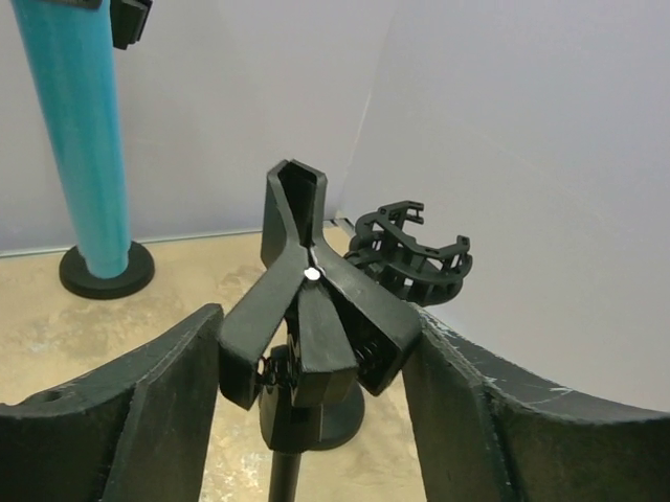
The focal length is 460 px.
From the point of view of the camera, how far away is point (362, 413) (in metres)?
0.46

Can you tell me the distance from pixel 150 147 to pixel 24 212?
0.598 ft

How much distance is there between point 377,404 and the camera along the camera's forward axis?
48.8 cm

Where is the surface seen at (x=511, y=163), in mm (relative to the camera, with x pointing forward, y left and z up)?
(518, -197, 98)

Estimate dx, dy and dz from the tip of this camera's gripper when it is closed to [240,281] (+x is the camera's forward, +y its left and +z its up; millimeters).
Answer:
(450, 117, -13)

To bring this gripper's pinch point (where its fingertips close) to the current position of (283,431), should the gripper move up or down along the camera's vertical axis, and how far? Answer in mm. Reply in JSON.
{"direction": "down", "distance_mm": 25}

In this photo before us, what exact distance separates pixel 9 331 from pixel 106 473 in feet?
1.64

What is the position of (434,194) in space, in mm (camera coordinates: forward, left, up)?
(627, -135, 77)

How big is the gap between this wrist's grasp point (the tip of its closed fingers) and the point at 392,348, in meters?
0.04

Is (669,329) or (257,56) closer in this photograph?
(669,329)

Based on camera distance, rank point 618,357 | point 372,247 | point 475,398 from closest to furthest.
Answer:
point 475,398, point 372,247, point 618,357

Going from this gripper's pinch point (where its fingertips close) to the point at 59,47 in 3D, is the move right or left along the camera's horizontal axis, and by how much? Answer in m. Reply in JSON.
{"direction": "left", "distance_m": 0.096}

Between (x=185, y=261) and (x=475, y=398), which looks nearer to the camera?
(x=475, y=398)

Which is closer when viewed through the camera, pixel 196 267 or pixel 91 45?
pixel 91 45

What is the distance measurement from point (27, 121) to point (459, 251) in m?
0.51

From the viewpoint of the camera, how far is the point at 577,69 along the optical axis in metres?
0.45

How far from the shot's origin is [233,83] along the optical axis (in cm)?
60.7

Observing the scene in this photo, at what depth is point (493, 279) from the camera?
55.5 cm

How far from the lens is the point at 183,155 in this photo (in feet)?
2.08

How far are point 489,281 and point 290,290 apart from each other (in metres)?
0.47

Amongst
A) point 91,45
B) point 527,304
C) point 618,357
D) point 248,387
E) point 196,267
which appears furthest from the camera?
point 196,267

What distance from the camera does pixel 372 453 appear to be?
439 millimetres

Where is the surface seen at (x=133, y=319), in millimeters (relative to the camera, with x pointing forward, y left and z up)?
(503, 229, -78)

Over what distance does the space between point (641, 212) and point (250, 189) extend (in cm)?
51.3

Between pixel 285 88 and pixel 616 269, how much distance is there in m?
0.47

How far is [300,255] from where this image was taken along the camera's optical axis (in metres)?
0.14

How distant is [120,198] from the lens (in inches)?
9.73
